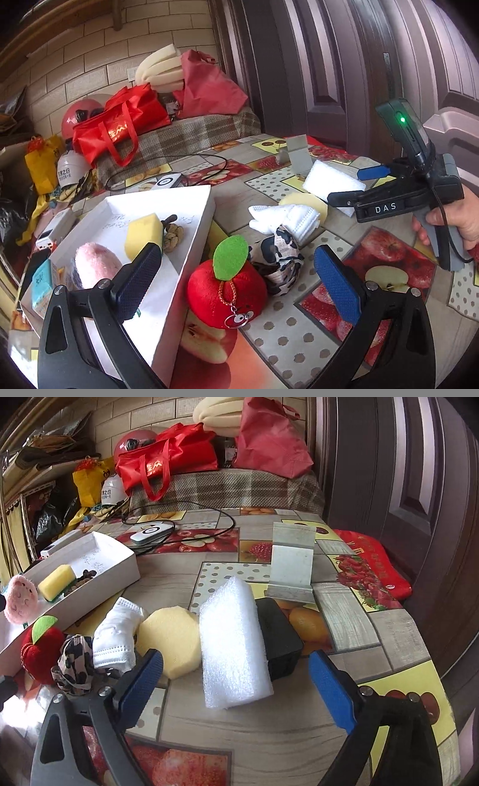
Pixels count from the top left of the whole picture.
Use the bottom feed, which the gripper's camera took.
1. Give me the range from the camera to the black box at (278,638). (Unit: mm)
139 millimeters.
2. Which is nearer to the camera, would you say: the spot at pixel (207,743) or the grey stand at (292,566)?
The spot at pixel (207,743).
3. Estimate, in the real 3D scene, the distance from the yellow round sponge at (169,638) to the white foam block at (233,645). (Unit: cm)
6.4 centimeters.
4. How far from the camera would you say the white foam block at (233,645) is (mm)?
117 millimeters.
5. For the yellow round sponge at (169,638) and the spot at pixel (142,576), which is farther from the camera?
The spot at pixel (142,576).
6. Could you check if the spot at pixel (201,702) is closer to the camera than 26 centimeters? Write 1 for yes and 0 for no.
1
